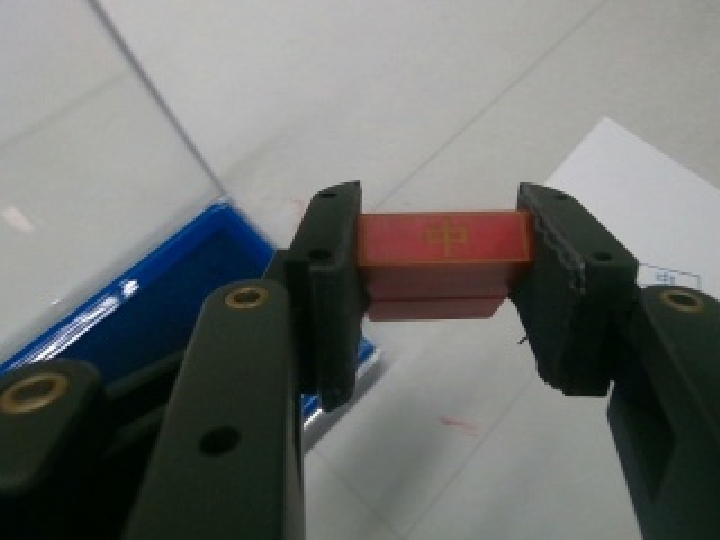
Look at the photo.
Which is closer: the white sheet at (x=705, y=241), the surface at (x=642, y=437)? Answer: surface at (x=642, y=437)
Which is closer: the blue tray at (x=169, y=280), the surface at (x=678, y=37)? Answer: blue tray at (x=169, y=280)
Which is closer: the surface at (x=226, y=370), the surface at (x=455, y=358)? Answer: surface at (x=226, y=370)
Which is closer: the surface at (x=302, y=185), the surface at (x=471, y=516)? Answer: surface at (x=471, y=516)
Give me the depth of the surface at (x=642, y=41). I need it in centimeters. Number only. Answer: 24.1
